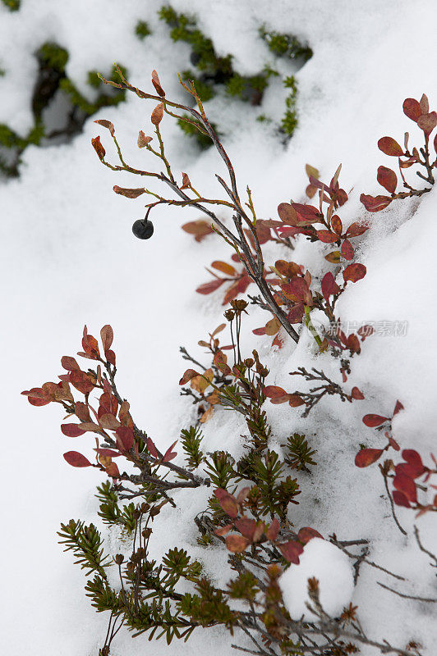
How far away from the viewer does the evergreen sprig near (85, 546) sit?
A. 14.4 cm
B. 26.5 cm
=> B
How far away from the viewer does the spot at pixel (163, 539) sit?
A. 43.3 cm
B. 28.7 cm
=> B
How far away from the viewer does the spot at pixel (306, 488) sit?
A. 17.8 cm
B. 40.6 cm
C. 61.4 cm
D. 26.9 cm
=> D
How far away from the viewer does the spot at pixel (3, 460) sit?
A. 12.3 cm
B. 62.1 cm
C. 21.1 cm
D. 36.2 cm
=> D
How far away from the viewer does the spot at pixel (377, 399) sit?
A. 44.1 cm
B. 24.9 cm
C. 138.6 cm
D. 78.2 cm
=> B
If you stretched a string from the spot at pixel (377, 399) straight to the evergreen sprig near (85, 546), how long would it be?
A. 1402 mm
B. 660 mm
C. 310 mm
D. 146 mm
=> D
